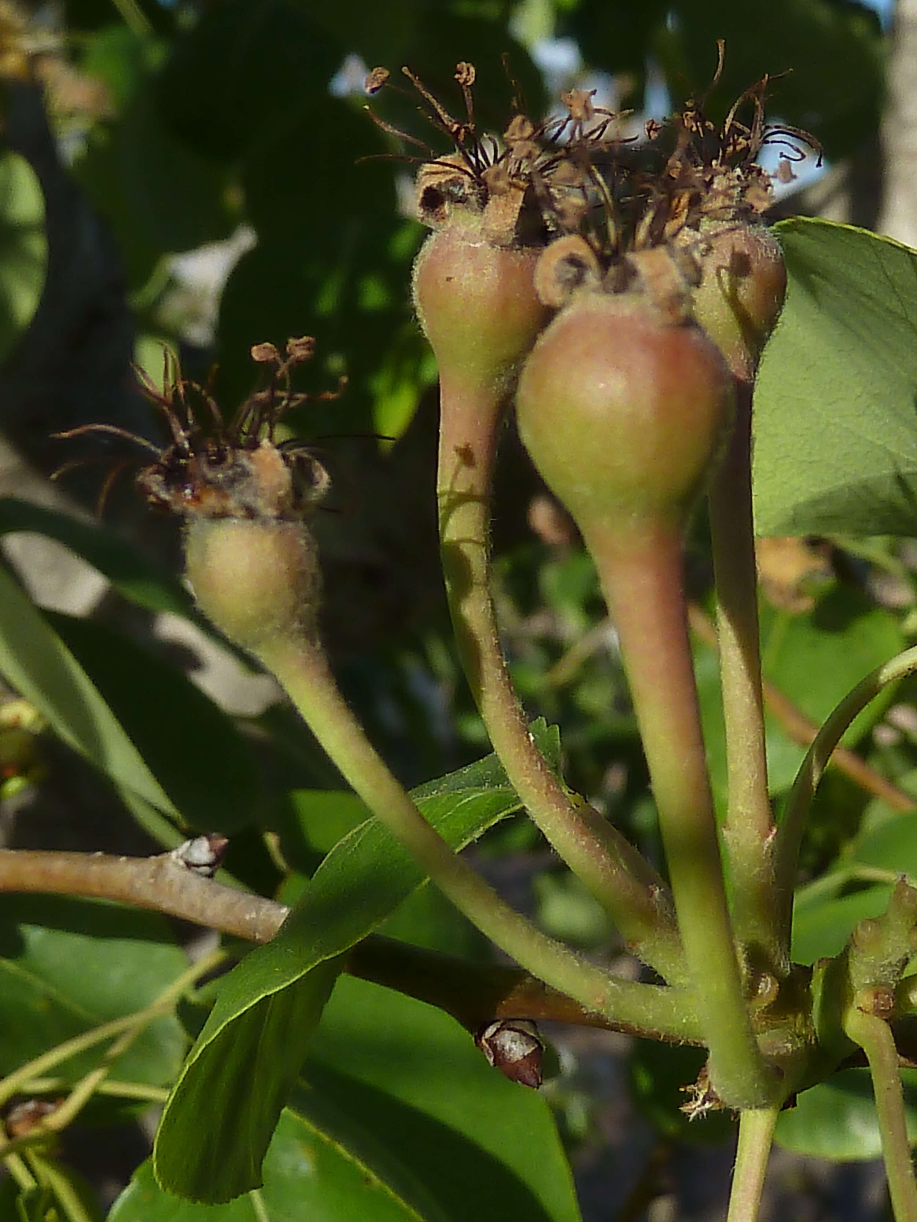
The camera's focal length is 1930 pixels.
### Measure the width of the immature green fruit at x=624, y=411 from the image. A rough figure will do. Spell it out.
one centimetre

